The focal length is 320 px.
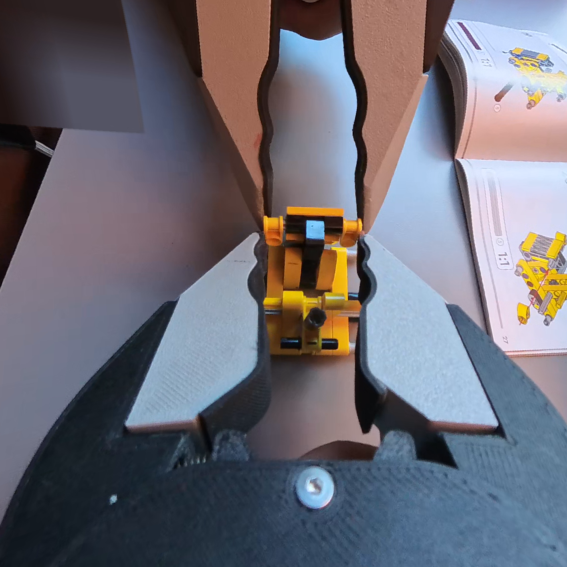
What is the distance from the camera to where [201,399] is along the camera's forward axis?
2.76 inches

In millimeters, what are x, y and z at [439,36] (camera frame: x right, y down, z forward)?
(53, -83, 98)

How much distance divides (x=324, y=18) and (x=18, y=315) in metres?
0.195

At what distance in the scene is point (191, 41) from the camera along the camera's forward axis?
108mm

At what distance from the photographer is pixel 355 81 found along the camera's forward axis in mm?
116

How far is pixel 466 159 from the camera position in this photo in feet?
0.621

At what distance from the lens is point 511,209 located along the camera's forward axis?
17.8 cm

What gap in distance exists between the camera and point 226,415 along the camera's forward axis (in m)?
0.069

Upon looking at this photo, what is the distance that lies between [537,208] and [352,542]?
0.214 meters

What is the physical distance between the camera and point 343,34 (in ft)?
0.345

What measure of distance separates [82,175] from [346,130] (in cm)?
15.1

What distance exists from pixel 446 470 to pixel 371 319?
4.1 centimetres

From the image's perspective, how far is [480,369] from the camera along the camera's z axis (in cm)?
7.1

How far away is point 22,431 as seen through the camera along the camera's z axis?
15.0cm

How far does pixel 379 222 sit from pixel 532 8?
0.240m

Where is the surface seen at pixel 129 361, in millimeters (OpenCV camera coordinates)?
(-35, 18, 80)

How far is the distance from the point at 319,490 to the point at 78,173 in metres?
0.194

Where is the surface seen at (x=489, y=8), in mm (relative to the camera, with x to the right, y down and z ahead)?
(163, -216, 225)
